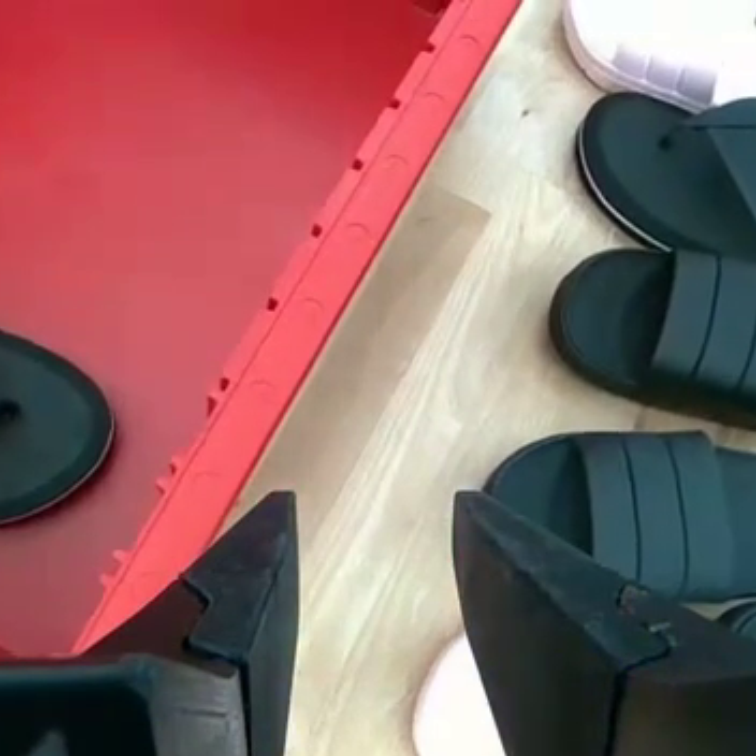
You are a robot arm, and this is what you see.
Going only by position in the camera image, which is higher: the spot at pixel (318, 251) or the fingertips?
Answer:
the spot at pixel (318, 251)
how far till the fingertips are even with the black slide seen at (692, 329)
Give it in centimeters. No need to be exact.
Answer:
29
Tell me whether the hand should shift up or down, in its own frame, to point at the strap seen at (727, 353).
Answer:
down
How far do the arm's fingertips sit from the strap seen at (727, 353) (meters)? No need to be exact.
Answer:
0.36
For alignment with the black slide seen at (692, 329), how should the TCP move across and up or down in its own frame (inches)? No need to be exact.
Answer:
right by 8 / down by 2
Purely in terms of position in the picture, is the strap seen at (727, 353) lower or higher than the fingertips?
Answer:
higher
